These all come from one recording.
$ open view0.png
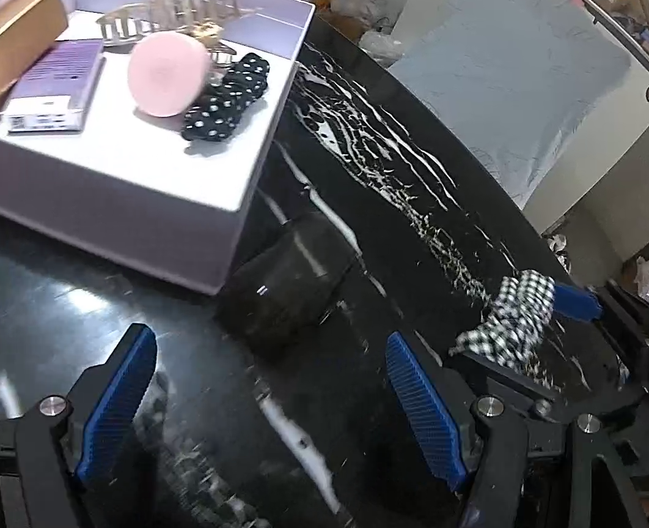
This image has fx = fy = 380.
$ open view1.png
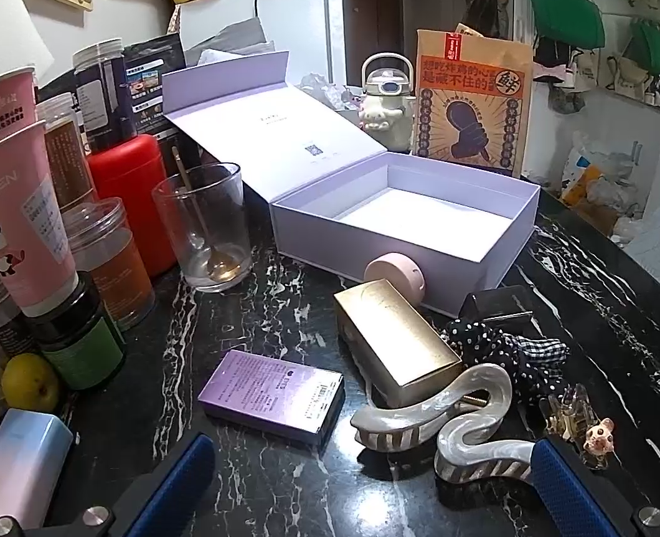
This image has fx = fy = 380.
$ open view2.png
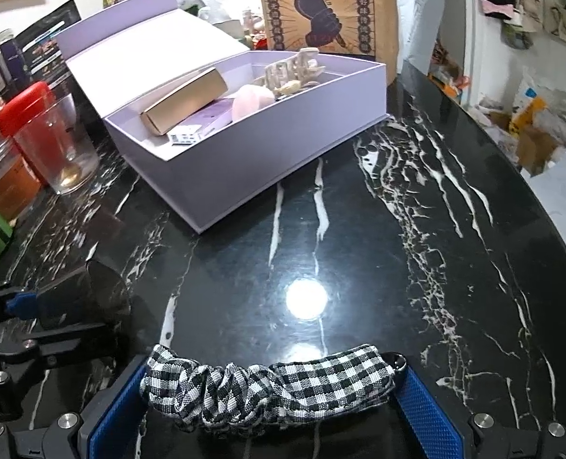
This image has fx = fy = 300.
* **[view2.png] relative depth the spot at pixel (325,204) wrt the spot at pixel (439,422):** 13.0 centimetres
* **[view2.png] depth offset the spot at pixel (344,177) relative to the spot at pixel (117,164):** -10.4 centimetres
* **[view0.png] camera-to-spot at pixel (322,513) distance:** 13.0 centimetres
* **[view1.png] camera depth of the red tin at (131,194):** 34.9 centimetres
